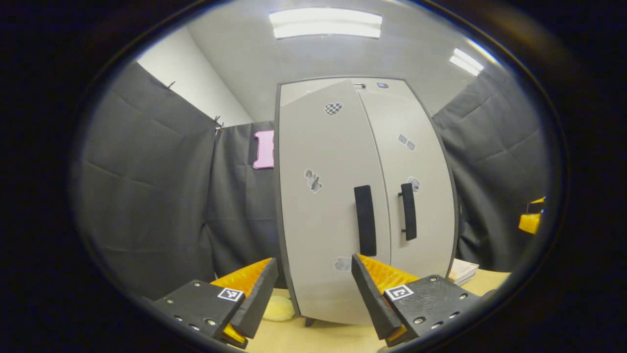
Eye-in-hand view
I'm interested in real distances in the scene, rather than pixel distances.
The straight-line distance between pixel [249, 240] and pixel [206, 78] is 235.7 cm.
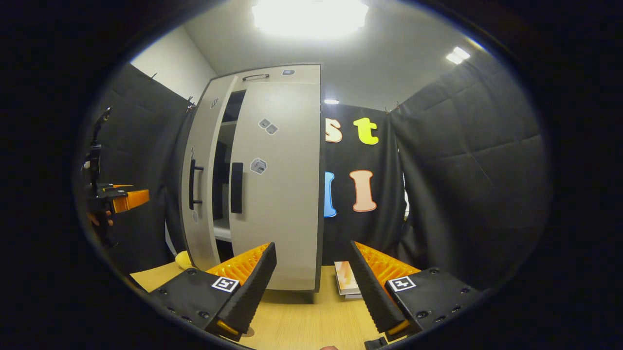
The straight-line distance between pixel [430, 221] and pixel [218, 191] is 118.0 cm.
